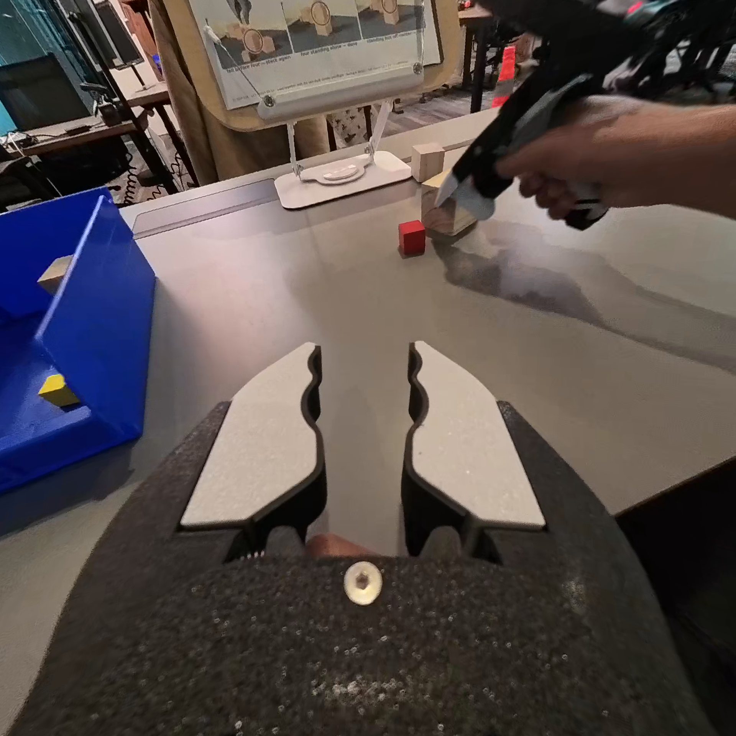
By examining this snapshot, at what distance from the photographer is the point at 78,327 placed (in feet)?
0.659

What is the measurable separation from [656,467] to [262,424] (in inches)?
8.68

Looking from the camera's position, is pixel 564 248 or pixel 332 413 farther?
pixel 564 248

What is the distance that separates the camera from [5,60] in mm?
3805

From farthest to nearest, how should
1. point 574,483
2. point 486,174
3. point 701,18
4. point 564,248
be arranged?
1. point 701,18
2. point 564,248
3. point 486,174
4. point 574,483

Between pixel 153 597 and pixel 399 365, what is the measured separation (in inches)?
8.45

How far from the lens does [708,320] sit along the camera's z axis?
240 millimetres

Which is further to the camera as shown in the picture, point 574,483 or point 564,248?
point 564,248

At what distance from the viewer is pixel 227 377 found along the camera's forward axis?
0.890 ft

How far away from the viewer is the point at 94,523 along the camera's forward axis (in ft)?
0.659

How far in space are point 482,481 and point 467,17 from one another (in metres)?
3.301

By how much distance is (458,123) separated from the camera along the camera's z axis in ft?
2.163

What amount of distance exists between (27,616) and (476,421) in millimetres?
266

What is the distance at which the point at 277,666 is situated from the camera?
4.1 centimetres

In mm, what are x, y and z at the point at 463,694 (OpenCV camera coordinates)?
(12, 41, 39)

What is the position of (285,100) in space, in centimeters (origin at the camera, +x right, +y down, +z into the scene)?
(-9.8, -31.6, 36.4)

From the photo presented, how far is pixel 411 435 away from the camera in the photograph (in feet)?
0.267

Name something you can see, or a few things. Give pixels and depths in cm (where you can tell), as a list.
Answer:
- blue bin (95, 318): 22.5 cm
- red cube (411, 237): 34.4 cm
- pale cube (428, 161): 45.9 cm
- yellow cube (55, 390): 25.3 cm
- tan cube (55, 275)
